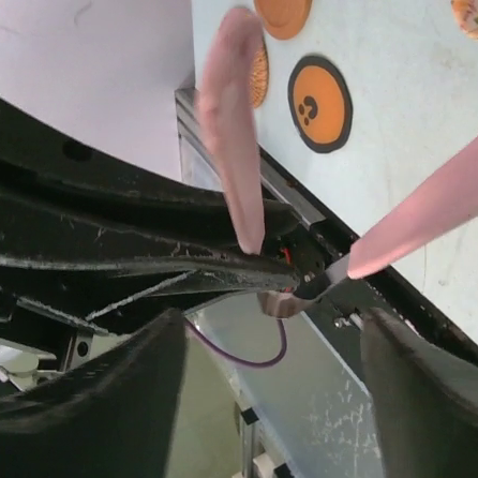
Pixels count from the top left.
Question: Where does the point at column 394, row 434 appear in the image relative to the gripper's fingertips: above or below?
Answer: below

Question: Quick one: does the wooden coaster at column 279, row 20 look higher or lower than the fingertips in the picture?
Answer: higher

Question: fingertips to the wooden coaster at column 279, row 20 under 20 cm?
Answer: no

